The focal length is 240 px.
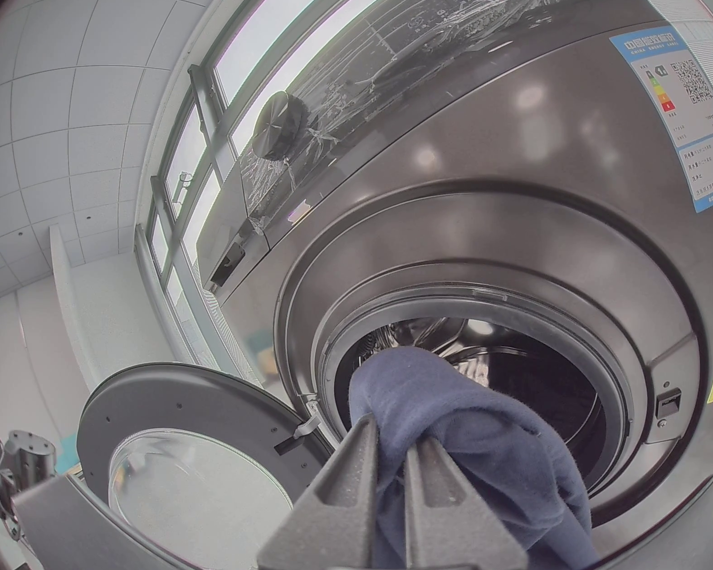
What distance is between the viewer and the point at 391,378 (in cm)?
9.7

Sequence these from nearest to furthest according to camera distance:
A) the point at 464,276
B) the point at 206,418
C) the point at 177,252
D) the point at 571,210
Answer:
the point at 571,210 → the point at 464,276 → the point at 206,418 → the point at 177,252

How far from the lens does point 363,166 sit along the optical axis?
5.95 inches

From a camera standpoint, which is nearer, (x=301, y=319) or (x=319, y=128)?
(x=319, y=128)

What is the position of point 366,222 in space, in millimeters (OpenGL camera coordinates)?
(7, 46, -169)

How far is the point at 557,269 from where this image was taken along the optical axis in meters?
0.109

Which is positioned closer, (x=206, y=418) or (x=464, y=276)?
(x=464, y=276)

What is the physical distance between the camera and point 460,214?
5.20 inches

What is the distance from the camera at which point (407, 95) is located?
11.8 centimetres

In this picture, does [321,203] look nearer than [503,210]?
No

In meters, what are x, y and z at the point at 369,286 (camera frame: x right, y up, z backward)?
(0.011, -0.001, -0.191)

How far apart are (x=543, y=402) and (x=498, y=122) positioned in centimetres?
38.0

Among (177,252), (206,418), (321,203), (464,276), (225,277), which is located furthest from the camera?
(177,252)

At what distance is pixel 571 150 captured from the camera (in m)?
0.082

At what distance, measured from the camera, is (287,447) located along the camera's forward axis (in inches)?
10.48

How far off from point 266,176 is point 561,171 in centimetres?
22.1

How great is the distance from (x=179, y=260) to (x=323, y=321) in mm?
3006

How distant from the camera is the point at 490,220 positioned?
0.404 feet

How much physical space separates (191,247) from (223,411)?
2.573 m

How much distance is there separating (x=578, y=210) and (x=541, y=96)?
66 millimetres

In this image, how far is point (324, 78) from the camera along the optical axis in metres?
0.145

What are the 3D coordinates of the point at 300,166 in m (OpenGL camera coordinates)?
(-0.046, 0.094, -0.174)

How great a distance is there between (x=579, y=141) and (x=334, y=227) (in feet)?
0.560
